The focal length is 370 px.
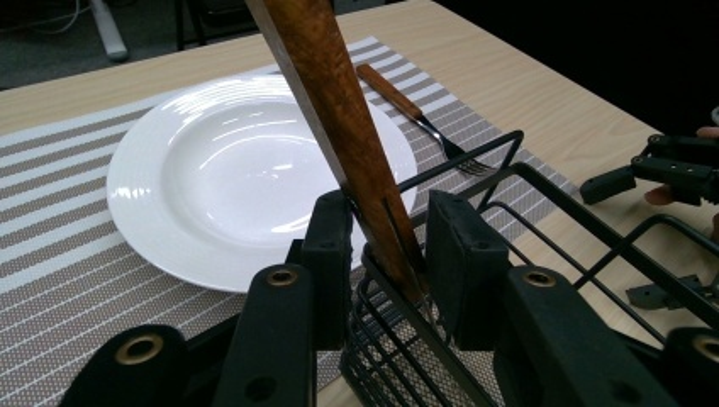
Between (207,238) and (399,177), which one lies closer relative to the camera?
(207,238)

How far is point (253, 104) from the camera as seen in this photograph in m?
0.31

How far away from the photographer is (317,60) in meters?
0.06

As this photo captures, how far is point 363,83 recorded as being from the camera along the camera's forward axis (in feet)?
1.29

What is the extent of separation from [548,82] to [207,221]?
0.41 meters

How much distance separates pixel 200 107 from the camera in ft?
0.97

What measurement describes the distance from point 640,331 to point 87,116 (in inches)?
18.25

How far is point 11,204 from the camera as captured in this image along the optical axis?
10.03 inches

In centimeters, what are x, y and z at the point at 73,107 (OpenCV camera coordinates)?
(-25.5, -8.6, 32.5)

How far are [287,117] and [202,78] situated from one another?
0.12 m

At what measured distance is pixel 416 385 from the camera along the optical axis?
20.7 cm

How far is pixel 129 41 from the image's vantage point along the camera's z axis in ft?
5.07

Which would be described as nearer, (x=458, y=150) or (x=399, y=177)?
(x=399, y=177)

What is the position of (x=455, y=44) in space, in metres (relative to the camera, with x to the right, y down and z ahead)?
(0.124, -0.206, 0.475)

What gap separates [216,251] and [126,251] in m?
0.07

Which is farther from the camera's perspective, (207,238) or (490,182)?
(207,238)

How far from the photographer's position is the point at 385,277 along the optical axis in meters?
0.09

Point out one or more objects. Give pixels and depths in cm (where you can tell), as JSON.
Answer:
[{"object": "wooden utensil handle", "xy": [331, 94], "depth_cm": 6.3}, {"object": "black wire caddy", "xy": [543, 185]}, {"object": "wooden-handled fork", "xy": [407, 102], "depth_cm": 36.4}, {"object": "white plate", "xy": [211, 170], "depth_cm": 28.2}]
